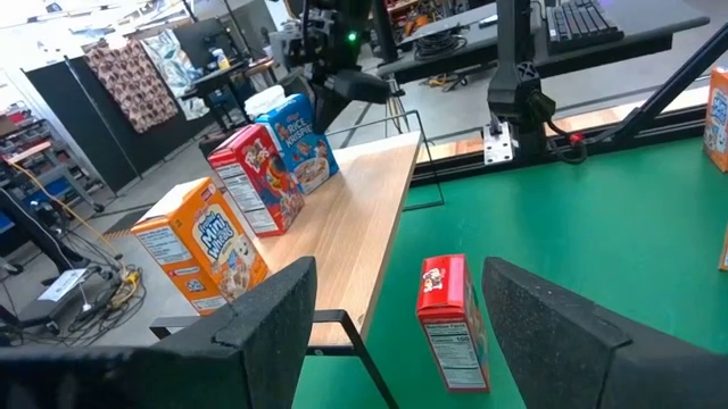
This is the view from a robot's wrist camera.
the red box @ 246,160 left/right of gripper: left
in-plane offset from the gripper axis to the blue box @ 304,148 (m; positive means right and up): (-0.10, -0.04)
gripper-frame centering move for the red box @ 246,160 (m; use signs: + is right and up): (-0.15, -0.04)
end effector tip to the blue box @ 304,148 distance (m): 0.44
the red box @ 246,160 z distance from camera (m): 0.42
